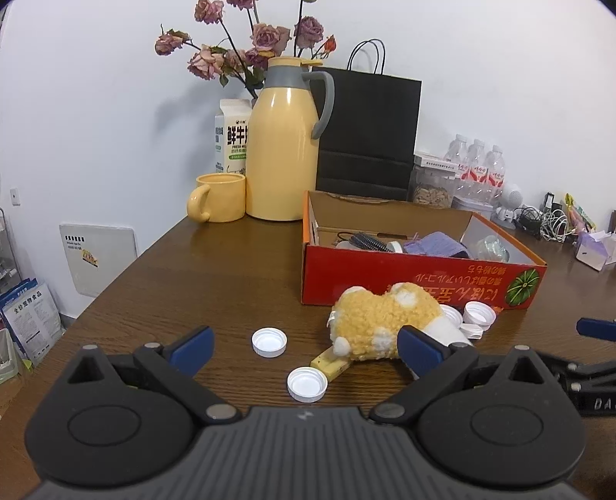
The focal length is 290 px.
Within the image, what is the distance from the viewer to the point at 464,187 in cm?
67.8

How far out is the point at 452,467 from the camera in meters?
0.037

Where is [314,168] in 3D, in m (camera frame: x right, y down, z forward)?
(0.016, -0.169, 0.530)

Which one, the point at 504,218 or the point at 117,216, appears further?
the point at 117,216

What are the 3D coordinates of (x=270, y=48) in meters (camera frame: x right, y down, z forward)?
(-0.069, -0.398, 0.440)

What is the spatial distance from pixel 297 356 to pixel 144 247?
33.38 inches

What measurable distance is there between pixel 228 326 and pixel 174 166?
0.668m

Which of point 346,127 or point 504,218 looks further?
point 504,218

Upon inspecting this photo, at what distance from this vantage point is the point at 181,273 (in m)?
0.344

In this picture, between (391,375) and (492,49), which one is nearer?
(391,375)

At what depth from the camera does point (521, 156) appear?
2.178 feet

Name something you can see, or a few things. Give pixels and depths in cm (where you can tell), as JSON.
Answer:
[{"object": "black paper bag", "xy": [365, 130], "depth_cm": 59.2}, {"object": "yellow thermos jug", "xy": [282, 142], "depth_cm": 47.3}, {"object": "purple cloth", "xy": [439, 245], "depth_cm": 38.5}, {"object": "red cardboard box", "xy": [419, 276]}, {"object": "yellow-and-white plush toy", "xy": [381, 320], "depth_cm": 21.0}]

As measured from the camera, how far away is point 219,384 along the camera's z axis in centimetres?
20.0

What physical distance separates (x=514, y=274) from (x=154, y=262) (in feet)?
1.551

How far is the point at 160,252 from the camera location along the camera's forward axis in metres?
0.389

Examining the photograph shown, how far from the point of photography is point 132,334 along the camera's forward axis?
234mm

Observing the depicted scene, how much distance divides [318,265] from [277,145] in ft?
0.950

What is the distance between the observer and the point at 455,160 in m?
0.660
